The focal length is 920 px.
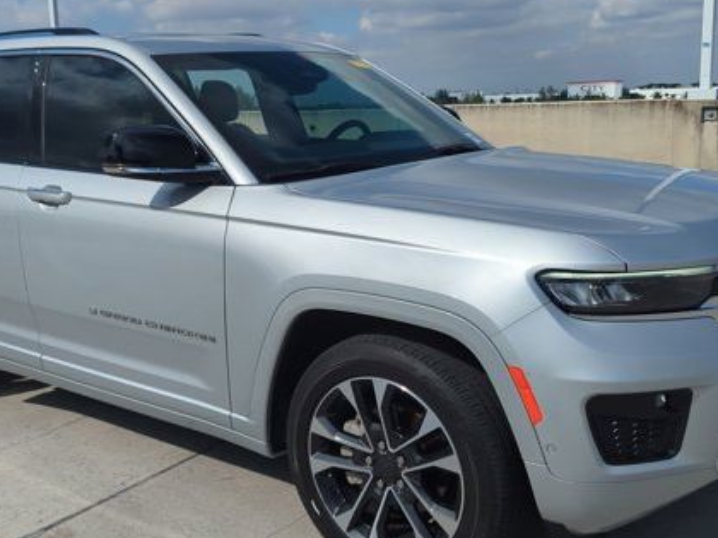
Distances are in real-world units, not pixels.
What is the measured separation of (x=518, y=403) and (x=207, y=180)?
1392 millimetres

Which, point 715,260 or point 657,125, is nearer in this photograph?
point 715,260

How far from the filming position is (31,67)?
4.11 m

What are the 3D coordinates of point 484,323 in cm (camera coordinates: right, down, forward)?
(35, 15, 261)

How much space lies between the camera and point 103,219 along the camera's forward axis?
3.60m

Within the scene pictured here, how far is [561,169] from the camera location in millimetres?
3569

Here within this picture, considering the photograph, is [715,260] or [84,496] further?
[84,496]

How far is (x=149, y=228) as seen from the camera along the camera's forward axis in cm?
344

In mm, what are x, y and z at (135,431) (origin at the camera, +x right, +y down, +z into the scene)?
(-1081, 787, 4399)

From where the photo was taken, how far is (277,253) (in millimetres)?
3075

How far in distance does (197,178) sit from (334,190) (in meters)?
0.51

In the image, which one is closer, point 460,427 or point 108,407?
point 460,427

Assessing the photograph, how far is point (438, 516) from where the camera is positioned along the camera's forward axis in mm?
2871

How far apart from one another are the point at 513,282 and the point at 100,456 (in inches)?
93.1

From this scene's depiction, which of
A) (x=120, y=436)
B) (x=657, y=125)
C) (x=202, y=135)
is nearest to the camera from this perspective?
(x=202, y=135)

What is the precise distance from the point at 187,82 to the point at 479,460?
1.88 m

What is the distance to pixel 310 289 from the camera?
9.78 feet

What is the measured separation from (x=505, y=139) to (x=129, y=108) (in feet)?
30.5

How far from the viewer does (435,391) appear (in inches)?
108

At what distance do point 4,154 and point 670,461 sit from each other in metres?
3.10

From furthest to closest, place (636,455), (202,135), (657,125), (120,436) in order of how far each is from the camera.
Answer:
(657,125) > (120,436) > (202,135) > (636,455)

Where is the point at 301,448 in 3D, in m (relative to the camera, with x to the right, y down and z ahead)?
(-0.20, 0.62, 3.15)

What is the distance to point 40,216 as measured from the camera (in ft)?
12.6
